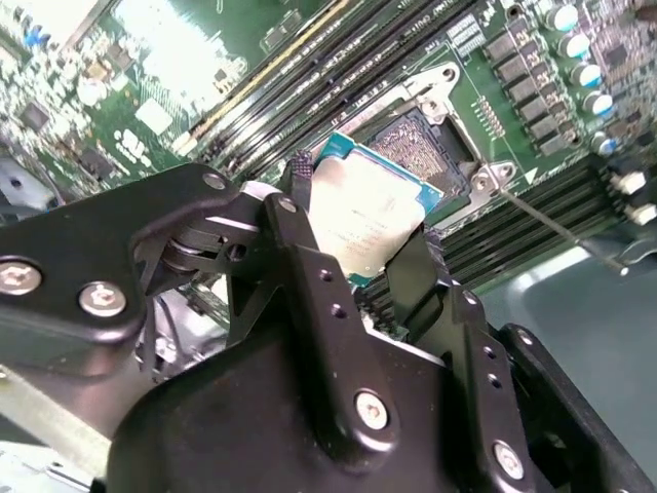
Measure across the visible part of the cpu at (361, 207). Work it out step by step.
Actual size ≈ 4.3 cm
Endpoints: (314, 169), (404, 243)
Size in the image = √((404 - 314)² + (243 - 169)²) = 117 px
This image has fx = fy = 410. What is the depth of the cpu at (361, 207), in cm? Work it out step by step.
Distance = focal length × actual size / size in the image = 410 × 4.3 / 117 = 15.1 cm
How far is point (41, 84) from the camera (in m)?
0.18
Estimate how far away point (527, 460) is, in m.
0.07
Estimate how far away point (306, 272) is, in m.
0.08
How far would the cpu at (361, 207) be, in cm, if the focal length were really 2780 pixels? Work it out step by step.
Distance = focal length × actual size / size in the image = 2780 × 4.3 / 117 = 102.2 cm
